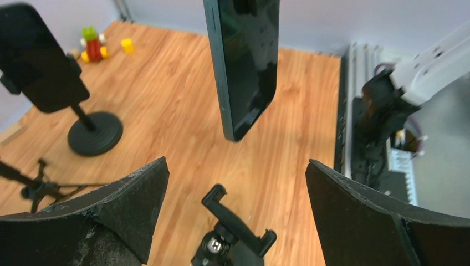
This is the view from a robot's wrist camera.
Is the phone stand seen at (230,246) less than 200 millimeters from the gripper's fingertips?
Yes
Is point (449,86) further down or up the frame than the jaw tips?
Up
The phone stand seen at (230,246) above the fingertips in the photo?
No
